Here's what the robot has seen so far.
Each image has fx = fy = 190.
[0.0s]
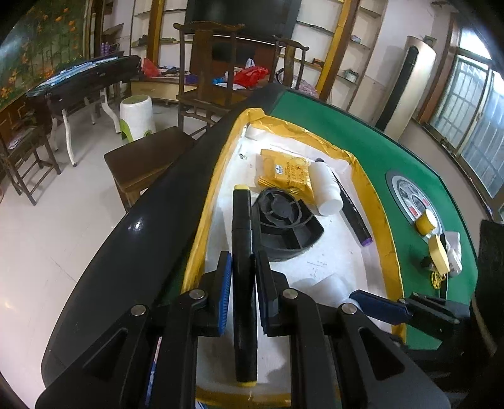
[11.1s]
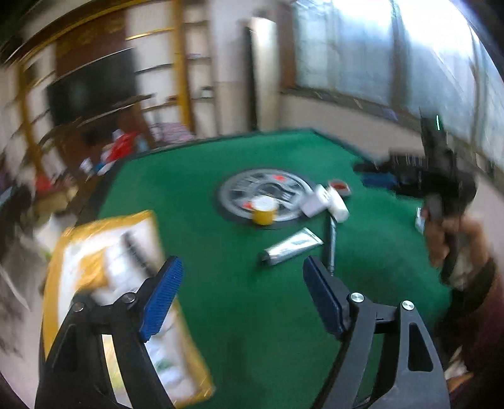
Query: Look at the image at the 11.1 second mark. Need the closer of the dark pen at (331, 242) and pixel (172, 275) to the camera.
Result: pixel (172, 275)
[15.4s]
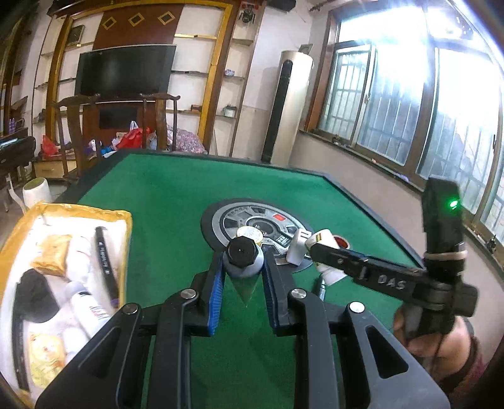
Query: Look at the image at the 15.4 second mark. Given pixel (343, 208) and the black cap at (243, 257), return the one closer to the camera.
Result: the black cap at (243, 257)
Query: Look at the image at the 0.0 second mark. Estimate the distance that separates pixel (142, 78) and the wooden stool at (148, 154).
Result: 1950 millimeters
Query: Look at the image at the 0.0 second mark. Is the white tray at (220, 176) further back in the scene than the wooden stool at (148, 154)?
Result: nope
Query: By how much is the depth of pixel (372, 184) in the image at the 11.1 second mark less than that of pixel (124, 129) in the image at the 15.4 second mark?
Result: 1571 millimeters
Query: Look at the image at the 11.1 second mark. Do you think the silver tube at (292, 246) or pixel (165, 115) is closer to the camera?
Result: the silver tube at (292, 246)
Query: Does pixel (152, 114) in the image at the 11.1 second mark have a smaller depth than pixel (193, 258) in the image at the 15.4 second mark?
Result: nope
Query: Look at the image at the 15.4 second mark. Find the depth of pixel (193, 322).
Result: 62 millimeters
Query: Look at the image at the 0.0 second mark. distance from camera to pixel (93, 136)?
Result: 1371 millimeters
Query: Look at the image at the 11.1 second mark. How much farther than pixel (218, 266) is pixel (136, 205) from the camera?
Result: 129 millimeters
